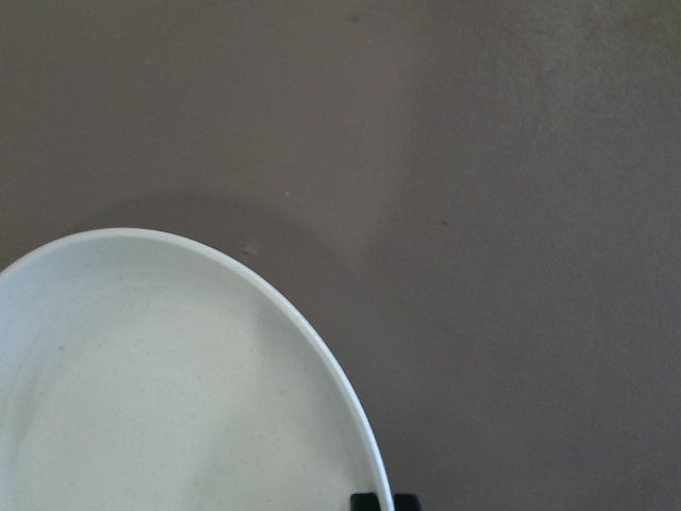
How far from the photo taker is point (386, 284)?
0.665 feet

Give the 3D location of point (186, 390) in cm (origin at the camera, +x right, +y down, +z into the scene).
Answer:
(-6.1, 5.4, 19.4)

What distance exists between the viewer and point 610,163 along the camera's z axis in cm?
18.4

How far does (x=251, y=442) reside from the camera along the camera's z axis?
0.607 feet

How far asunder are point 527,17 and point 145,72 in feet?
0.56

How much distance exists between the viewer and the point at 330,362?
0.589 feet

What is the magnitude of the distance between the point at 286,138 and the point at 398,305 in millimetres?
86

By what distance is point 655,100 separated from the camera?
180 millimetres

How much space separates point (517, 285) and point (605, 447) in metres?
0.07

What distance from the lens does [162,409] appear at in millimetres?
196

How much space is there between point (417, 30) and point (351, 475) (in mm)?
174

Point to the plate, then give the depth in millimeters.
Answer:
(160, 404), 197 millimeters

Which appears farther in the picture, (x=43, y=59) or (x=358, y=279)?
(x=43, y=59)

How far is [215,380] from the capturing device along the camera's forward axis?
191 millimetres

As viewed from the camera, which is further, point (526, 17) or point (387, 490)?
point (526, 17)

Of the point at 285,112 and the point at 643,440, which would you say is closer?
the point at 643,440

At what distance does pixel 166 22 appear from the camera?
23.1 centimetres

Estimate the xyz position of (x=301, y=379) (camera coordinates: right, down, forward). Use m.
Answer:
(-0.015, 0.046, 0.182)
